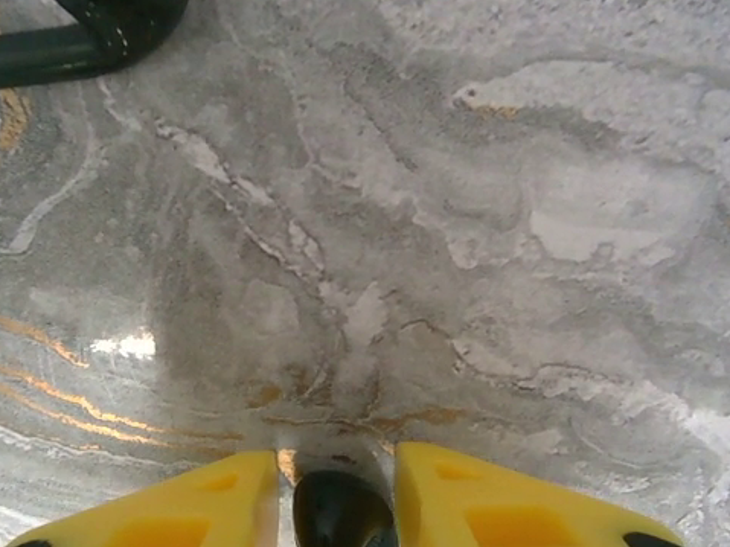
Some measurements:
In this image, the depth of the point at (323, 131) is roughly 7.6 centimeters.
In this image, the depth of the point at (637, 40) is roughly 7.4 centimeters.
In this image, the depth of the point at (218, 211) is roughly 7.9 centimeters.
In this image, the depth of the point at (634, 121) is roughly 7.8 centimeters.
